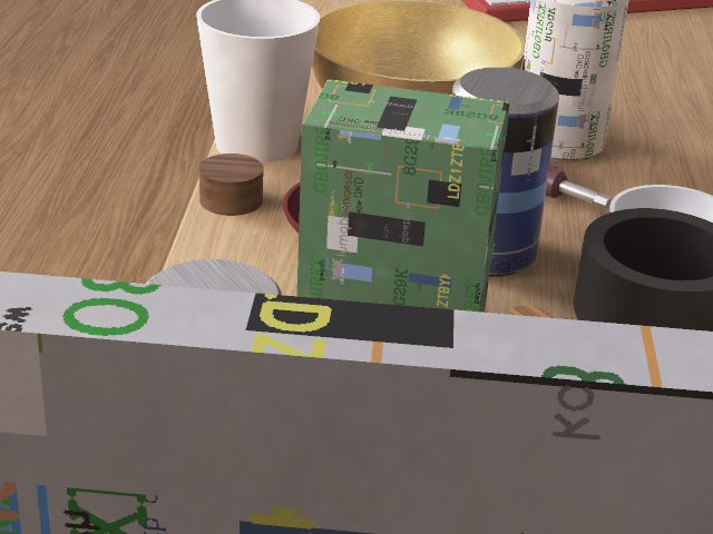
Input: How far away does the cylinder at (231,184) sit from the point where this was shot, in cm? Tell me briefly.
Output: 89.1 centimeters, roughly.
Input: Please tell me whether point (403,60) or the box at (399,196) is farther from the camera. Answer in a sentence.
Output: Point (403,60) is the more distant one.
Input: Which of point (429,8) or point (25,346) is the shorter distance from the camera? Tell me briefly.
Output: Point (25,346), it seems.
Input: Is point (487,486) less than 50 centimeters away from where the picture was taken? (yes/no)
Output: yes
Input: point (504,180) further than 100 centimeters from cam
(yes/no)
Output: no
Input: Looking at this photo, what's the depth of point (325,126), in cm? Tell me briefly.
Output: Estimated at 68.6 centimeters.
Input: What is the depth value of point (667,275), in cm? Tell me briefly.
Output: 85.0 centimeters, roughly.
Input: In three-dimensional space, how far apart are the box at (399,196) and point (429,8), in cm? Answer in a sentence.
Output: The distance is about 42.4 centimeters.
